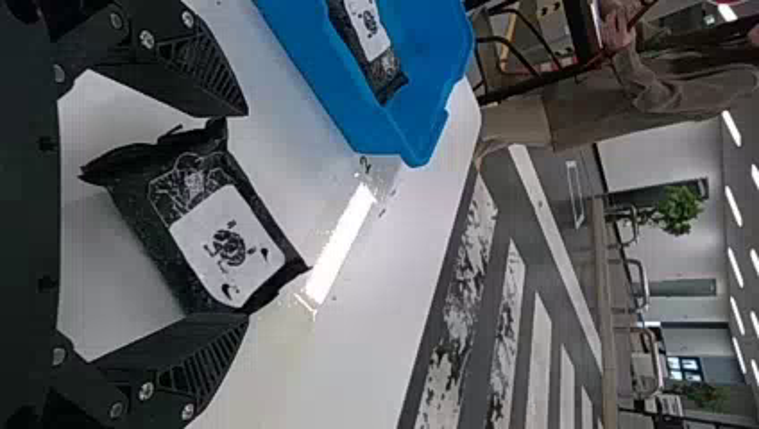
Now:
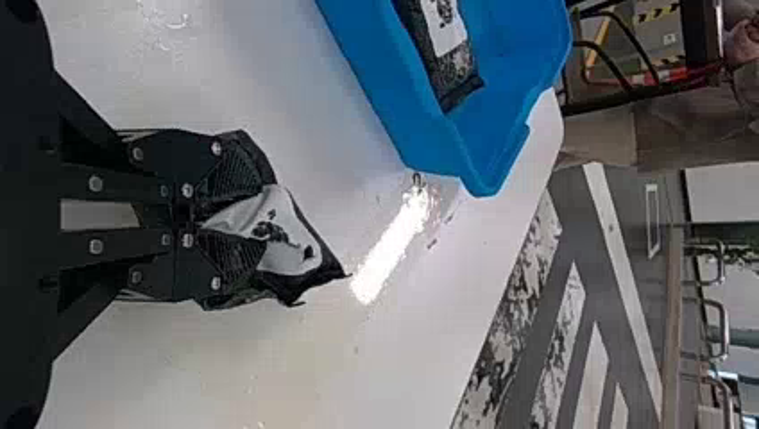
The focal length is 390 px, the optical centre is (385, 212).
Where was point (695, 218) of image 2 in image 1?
[611, 188]
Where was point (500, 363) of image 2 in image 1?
[456, 340]
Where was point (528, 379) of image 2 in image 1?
[484, 351]
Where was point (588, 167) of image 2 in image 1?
[513, 150]
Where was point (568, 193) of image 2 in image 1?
[499, 177]
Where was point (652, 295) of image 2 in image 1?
[582, 262]
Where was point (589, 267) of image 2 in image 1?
[525, 241]
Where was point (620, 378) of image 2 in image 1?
[563, 339]
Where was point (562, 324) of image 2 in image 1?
[508, 296]
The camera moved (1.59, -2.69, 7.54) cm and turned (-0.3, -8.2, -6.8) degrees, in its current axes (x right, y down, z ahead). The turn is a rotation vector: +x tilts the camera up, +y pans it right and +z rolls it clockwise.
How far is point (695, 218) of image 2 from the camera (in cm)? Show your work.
In image 1: (611, 188)
Lens distortion: small
Corrected for the turn = (611, 188) rotated by (0.3, 8.2, 6.8) degrees = (694, 217)
Disparity in x = 694 - 695 = -1 px, too small to triangulate
Depth by eye ~ 830.1 cm
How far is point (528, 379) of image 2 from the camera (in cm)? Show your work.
In image 1: (484, 351)
Lens distortion: small
Corrected for the turn = (484, 351) rotated by (0.3, 8.2, 6.8) degrees = (527, 370)
Disparity in y = 370 - 379 = -9 px, too small to triangulate
Depth by eye ~ 226.5 cm
